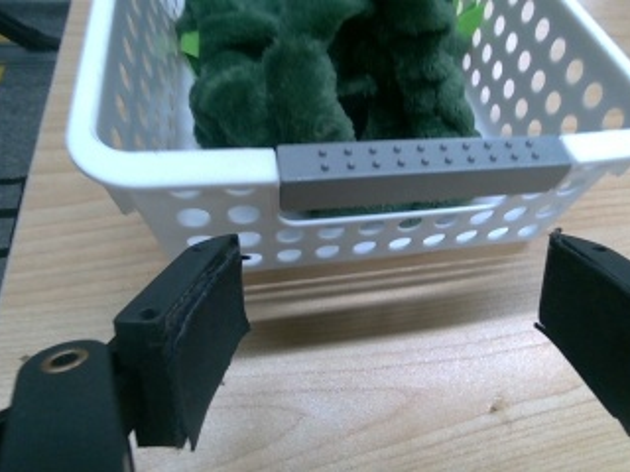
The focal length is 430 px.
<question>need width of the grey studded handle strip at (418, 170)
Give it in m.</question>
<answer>about 0.017 m</answer>
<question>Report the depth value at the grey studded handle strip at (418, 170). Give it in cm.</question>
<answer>about 10.7 cm</answer>
